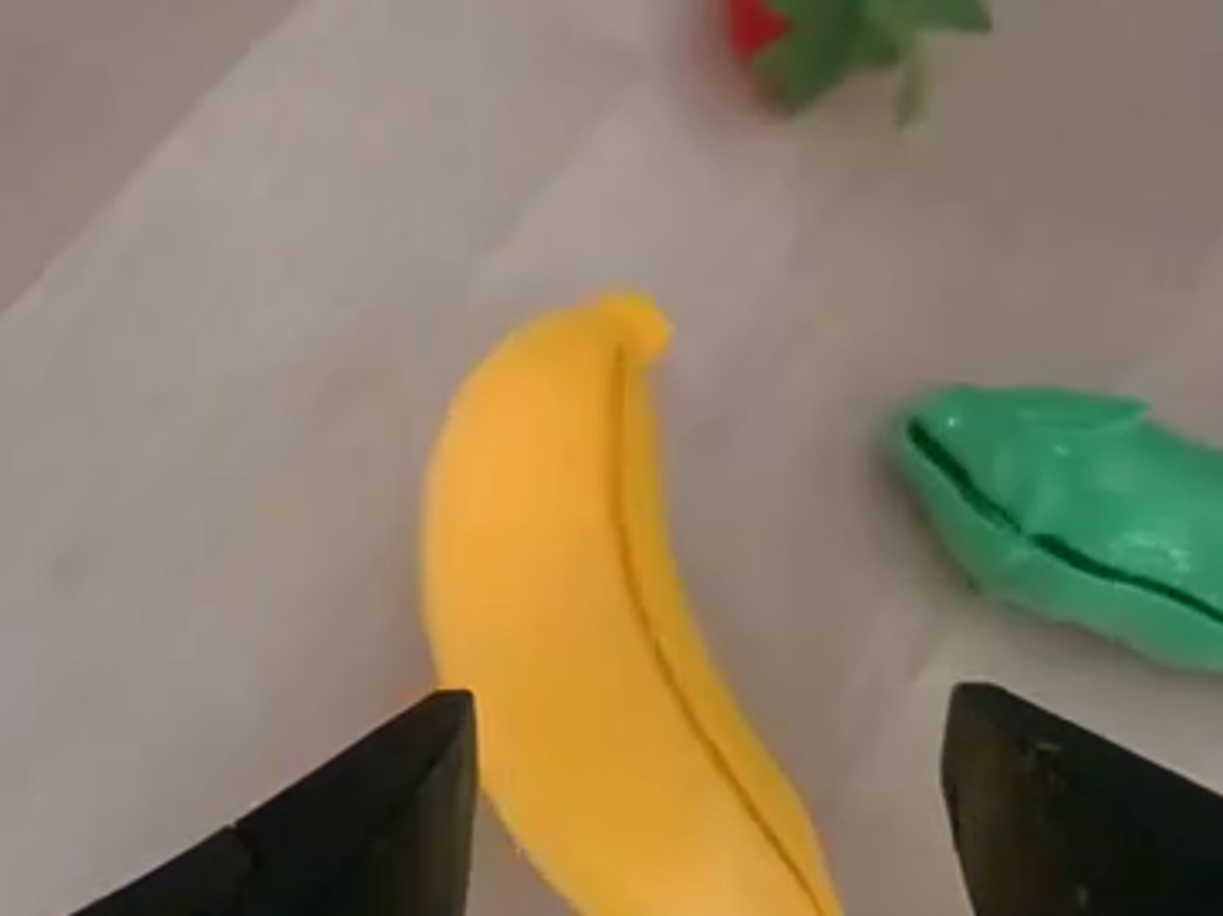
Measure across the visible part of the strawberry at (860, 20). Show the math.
True span ≈ 3.9 cm
Edges: (724, 20), (988, 20)
Apparent span = 988 − 724 = 264 px
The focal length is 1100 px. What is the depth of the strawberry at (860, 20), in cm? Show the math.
Distance from the camera = focal length × true span ÷ apparent span = 1100 × 3.9 ÷ 264 = 16.2 cm
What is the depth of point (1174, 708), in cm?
17.3
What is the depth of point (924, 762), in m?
0.165
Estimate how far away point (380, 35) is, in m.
0.165
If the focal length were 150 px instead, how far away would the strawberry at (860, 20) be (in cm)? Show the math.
Distance from the camera = focal length × true span ÷ apparent span = 150 × 3.9 ÷ 264 = 2.2 cm
